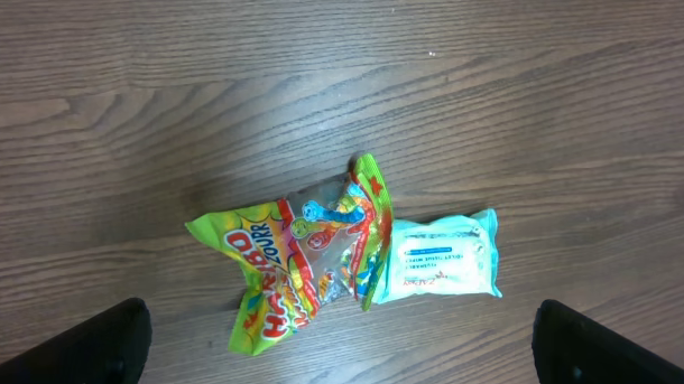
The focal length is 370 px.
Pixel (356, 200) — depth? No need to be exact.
Around 0.31 m.
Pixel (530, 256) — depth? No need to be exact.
Around 0.39 m.
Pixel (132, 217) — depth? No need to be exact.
Around 0.30 m.
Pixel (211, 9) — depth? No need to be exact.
Around 0.30 m.
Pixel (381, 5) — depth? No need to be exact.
Around 0.32 m.
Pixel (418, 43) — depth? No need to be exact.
Around 0.34 m.
